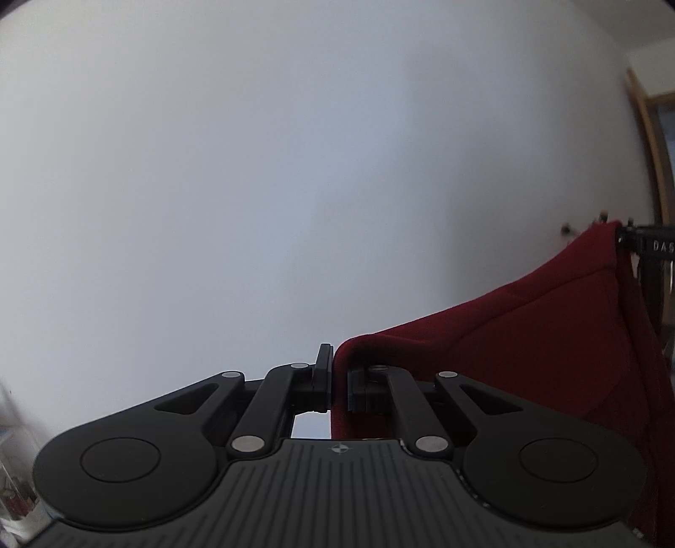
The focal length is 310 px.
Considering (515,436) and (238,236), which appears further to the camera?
(238,236)

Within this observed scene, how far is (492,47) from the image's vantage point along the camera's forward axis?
1.938 ft

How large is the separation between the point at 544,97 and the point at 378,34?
52.7 cm

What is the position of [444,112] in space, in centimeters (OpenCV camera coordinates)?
(21.7, -33.9, 55.4)

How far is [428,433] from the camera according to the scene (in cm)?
6.3

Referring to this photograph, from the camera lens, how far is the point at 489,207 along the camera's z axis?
1.950 feet

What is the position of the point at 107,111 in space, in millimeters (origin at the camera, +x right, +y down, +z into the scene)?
(-430, -311, 402)

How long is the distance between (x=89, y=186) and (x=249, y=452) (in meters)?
0.580

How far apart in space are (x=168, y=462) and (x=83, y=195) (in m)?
0.576

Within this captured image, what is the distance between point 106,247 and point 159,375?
0.237 m

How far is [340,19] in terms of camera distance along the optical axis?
48.3 cm

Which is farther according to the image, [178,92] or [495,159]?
[495,159]

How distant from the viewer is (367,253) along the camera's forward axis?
52.6 cm

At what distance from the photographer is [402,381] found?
3.69 inches

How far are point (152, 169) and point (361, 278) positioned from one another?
0.403 metres

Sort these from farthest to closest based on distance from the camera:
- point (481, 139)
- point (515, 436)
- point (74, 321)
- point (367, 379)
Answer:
1. point (481, 139)
2. point (74, 321)
3. point (367, 379)
4. point (515, 436)

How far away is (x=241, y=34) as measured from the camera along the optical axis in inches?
17.22

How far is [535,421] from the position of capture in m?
0.061

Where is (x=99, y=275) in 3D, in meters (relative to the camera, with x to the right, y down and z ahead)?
(-0.406, -0.005, 0.420)

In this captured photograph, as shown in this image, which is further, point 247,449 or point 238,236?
point 238,236

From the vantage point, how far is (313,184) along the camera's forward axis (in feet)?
1.612

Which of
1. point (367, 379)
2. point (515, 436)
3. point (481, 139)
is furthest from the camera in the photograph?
point (481, 139)

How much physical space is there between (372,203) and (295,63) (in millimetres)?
300
